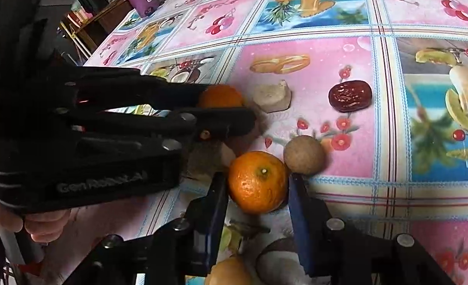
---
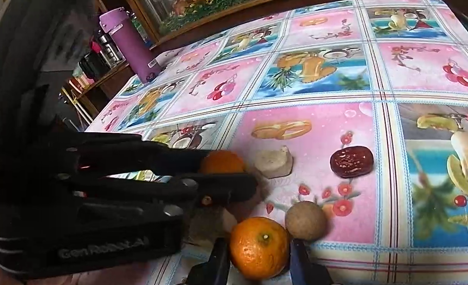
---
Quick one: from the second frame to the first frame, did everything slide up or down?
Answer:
Up
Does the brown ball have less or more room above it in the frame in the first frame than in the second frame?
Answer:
Less
